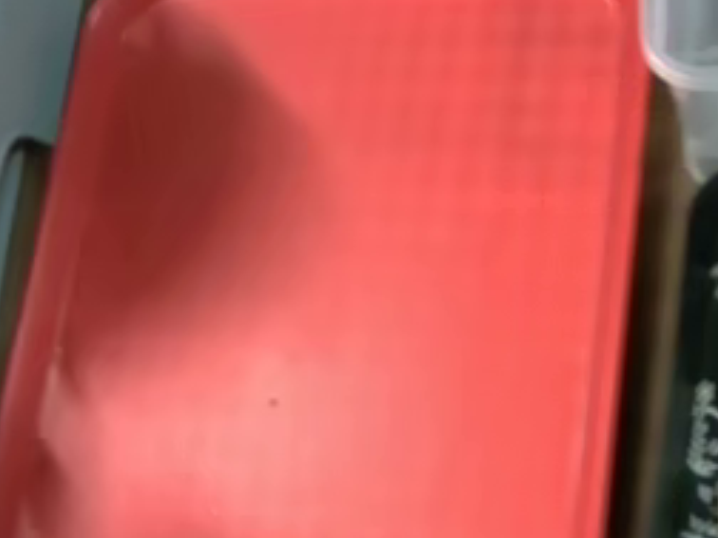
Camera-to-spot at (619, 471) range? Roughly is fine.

It's 36 cm away.

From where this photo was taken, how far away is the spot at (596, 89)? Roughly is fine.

The camera is 41 cm from the spot at (596, 89).

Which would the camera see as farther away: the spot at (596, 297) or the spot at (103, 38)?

The spot at (103, 38) is farther.

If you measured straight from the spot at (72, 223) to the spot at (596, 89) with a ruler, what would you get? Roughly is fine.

Roughly 27 cm.

